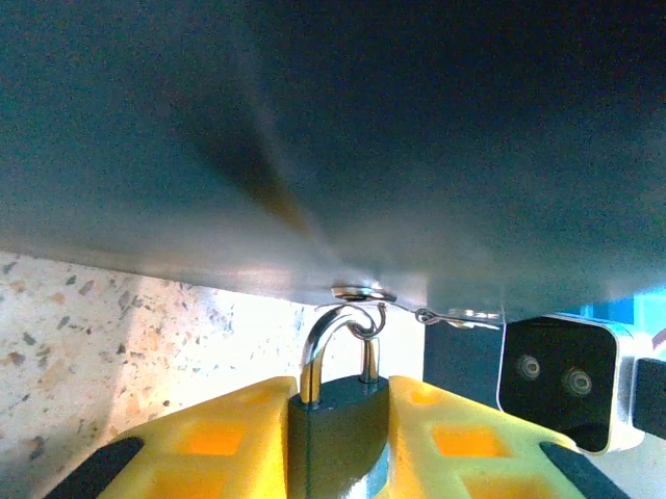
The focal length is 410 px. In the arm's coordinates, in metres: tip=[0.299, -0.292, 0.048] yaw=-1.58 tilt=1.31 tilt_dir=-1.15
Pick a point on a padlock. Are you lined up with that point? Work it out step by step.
Padlock: at (338, 416)
Where the gripper would land if lowered vertically: (338, 397)
Error right in the picture ~ -0.011 m
Error up in the picture ~ 0.001 m
Picture right, in the arm's axes = (cos(yaw), sin(yaw)) = (cos(-1.58), sin(-1.58)) = (-0.009, -1.000)
Picture up, in the arm's axes = (-sin(yaw), cos(yaw)) = (1.000, -0.009)
Move = error right * picture right + error up * picture up = -0.011 * (-0.009, -1.000) + 0.001 * (1.000, -0.009) = (0.001, 0.011) m
New position = tip + move = (0.299, -0.292) + (0.001, 0.011) = (0.300, -0.281) m
Length of the move = sqrt(0.001**2 + 0.011**2) = 0.011 m
Lined up (within 0.02 m)? 0.011 < 0.02, so yes
